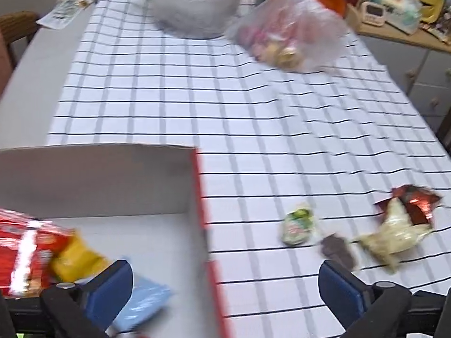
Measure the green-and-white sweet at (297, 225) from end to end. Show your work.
Actual size ≈ 4.9 cm
Edges: (297, 206), (297, 246)
Size in pixels = 246 − 206 = 40 px
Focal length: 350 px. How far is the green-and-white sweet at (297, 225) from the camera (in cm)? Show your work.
Depth = focal length × actual size ÷ size in pixels = 350 × 4.9 ÷ 40 = 42.9 cm
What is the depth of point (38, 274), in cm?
27.0
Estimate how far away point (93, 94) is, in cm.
53.2
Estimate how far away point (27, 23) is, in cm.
69.5
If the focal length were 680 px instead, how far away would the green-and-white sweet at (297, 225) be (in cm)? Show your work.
Depth = focal length × actual size ÷ size in pixels = 680 × 4.9 ÷ 40 = 83.3 cm
